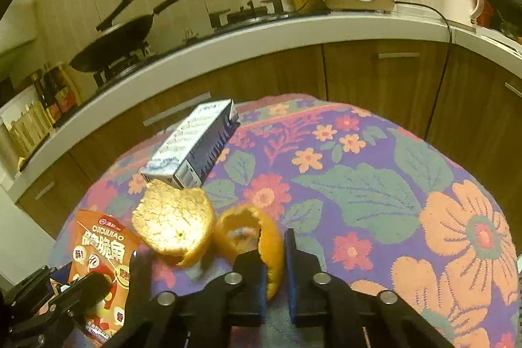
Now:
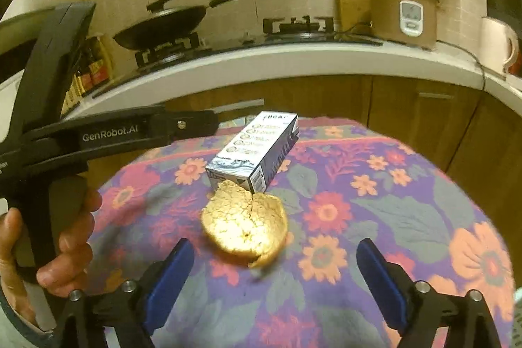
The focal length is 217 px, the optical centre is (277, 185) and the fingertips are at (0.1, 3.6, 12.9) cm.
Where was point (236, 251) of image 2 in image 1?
[167, 252]
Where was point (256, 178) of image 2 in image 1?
[184, 173]
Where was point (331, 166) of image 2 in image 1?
[270, 147]
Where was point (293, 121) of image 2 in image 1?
[228, 107]
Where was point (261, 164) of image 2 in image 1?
[187, 159]
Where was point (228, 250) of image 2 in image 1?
[161, 251]
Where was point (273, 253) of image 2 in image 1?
[199, 249]
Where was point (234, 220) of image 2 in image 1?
[167, 221]
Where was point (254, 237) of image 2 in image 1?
[188, 235]
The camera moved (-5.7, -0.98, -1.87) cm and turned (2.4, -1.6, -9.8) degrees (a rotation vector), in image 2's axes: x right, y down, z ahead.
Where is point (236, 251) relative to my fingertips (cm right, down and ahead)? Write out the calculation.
In image 1: (167, 252)
Lens distortion: too large to triangulate
Depth ≈ 15.4 cm
Right of the camera ≈ -3.0 cm
Down from the camera ≈ 5.0 cm
Offset = (right, down, depth) − fingertips = (-3.0, 5.0, 15.4) − (0.1, 3.6, 12.9) = (-3.1, 1.4, 2.5) cm
Between the fingers? no
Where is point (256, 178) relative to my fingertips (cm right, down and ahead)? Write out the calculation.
In image 1: (184, 173)
Lens distortion: too large to triangulate
Depth ≈ 20.4 cm
Right of the camera = (x − centre x) × depth ÷ focal length = (256 − 277) × 20.4 ÷ 217 = -2.0 cm
Down from the camera = (y − centre y) × depth ÷ focal length = (178 − 185) × 20.4 ÷ 217 = -0.7 cm
Offset = (right, down, depth) − fingertips = (-2.0, -0.7, 20.4) − (0.1, 3.6, 12.9) = (-2.1, -4.3, 7.5) cm
Between the fingers? no
